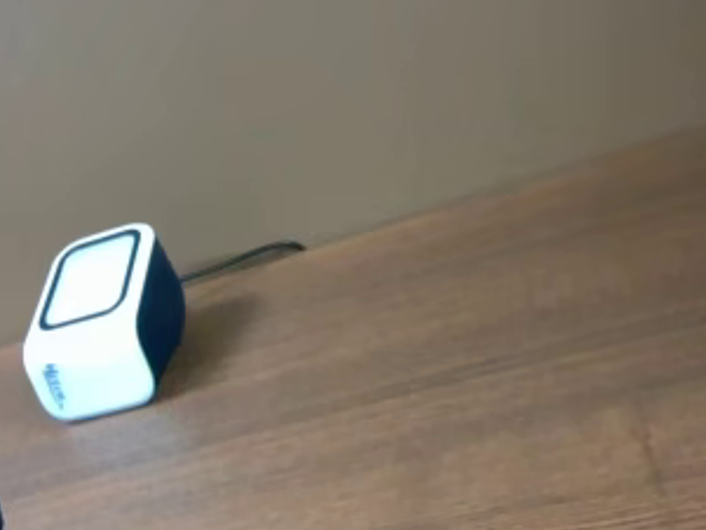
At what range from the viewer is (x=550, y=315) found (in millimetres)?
438

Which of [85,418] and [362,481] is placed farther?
[85,418]

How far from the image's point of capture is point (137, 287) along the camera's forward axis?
512mm

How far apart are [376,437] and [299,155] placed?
0.909ft

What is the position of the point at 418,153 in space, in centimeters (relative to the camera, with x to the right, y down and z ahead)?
(5.2, -8.9, 60.4)

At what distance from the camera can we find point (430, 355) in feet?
1.47

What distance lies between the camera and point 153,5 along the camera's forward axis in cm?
55.5

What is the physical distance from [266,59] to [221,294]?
0.19 meters

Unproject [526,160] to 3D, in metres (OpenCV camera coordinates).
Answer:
(0.139, -0.084, 0.604)

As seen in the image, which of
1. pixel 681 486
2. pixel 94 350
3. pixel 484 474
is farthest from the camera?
pixel 94 350

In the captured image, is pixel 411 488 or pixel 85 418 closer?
pixel 411 488

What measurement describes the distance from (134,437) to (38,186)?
25.5 centimetres

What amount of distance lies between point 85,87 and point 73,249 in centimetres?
12.6

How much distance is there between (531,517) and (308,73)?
1.226 ft

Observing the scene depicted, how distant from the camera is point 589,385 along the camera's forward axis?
37.5cm

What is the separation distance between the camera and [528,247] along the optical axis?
51.2cm

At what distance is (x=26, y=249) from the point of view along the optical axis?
0.66m

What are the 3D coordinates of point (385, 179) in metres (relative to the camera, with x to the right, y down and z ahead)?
(0.027, -0.070, 0.616)

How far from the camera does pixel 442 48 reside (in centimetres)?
56.3

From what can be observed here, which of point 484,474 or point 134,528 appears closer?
point 484,474

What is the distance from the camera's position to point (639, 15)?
0.55 meters

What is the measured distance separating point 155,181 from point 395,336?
26.2 cm

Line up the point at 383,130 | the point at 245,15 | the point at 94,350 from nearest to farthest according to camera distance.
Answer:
the point at 94,350 < the point at 245,15 < the point at 383,130
